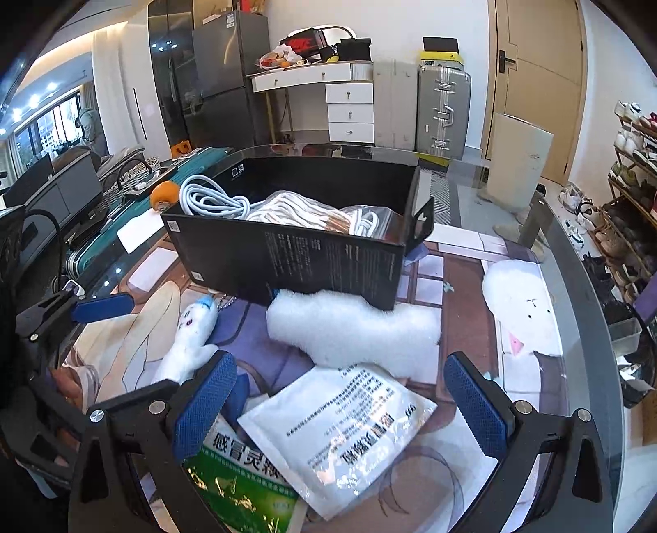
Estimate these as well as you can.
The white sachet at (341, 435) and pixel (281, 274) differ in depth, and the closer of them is the white sachet at (341, 435).
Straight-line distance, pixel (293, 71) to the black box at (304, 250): one hundred ninety-eight centimetres.
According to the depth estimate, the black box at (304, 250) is thirteen centimetres from the camera.
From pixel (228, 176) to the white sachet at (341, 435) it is twenty-four centimetres.
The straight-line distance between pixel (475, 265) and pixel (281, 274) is seventeen centimetres.
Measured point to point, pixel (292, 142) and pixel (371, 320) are two hundred thirty-seven centimetres apart.
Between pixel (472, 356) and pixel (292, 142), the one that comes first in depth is pixel (472, 356).
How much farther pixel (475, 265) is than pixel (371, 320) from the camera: eight centimetres.
